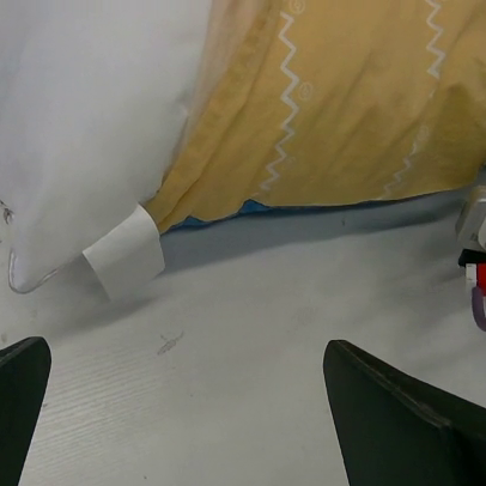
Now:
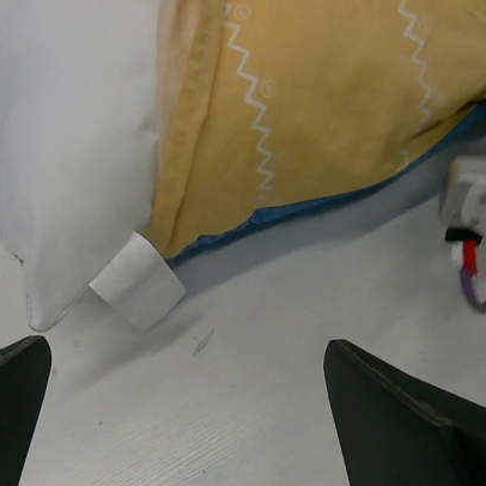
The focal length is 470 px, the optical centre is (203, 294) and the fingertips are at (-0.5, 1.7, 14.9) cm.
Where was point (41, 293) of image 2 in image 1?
[30, 253]
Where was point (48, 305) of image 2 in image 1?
[35, 267]
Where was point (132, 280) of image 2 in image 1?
[124, 253]
